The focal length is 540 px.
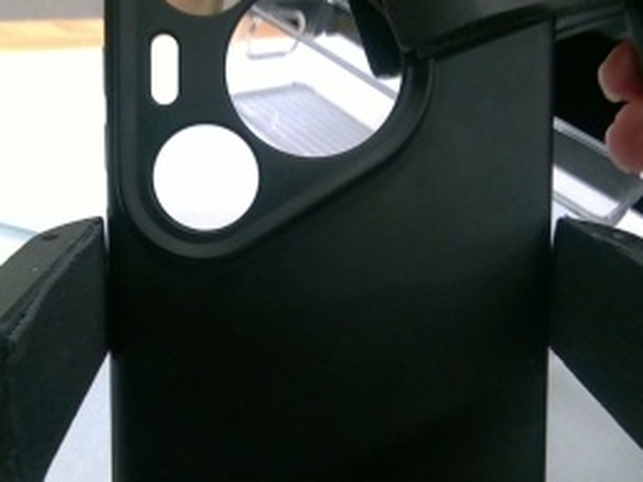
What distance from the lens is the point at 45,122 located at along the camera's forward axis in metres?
0.296

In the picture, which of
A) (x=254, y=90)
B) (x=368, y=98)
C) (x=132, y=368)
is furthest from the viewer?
(x=368, y=98)

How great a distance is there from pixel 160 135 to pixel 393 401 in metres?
0.059

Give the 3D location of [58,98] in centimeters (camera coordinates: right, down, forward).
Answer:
(-16.4, -8.9, 32.1)

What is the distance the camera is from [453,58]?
0.303 feet

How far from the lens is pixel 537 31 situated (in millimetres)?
94

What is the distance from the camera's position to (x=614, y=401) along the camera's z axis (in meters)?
0.083

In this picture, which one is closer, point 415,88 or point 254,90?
point 415,88

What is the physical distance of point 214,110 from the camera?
9.2 centimetres

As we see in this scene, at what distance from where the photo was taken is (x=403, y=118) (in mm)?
92

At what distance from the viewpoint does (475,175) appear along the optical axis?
0.093 m

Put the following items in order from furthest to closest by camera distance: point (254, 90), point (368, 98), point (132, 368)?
point (368, 98) > point (254, 90) > point (132, 368)

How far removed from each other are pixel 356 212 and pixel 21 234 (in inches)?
7.69

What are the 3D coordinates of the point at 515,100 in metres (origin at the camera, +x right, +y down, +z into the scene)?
(0.032, -0.024, 0.094)

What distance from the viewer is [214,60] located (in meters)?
0.092

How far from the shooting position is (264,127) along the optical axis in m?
0.367

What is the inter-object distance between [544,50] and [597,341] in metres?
0.049

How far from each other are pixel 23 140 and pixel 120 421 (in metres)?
0.246

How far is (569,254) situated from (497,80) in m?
0.031

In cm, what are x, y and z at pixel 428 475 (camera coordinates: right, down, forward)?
(1.7, 3.8, 8.9)

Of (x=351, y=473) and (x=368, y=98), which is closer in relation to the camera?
(x=351, y=473)
